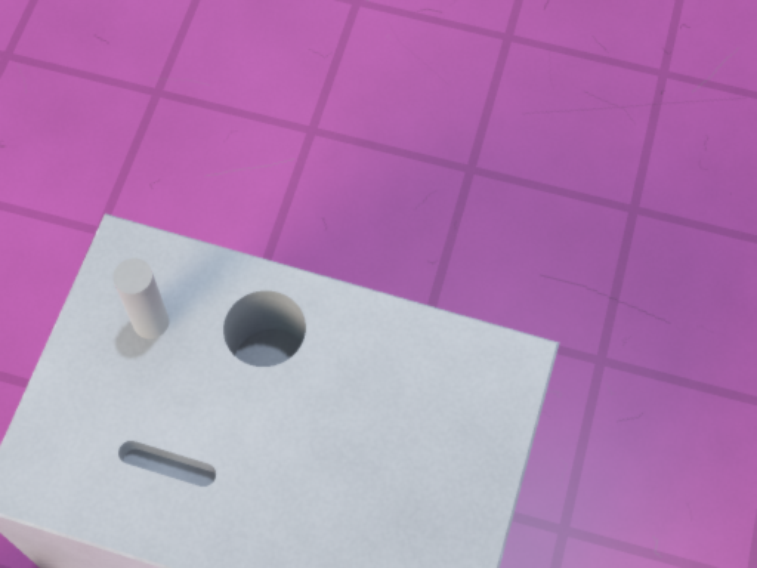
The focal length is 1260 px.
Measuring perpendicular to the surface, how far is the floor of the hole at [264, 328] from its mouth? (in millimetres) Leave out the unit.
19
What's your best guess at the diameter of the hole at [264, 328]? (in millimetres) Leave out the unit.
15
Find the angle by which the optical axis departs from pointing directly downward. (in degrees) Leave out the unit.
25
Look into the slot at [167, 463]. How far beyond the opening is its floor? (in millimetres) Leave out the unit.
5
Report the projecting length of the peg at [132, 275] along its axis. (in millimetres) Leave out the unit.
20
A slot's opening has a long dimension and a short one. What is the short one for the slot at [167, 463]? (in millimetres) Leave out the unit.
4
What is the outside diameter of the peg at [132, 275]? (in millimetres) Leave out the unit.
7
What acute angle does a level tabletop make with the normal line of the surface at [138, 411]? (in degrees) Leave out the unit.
90
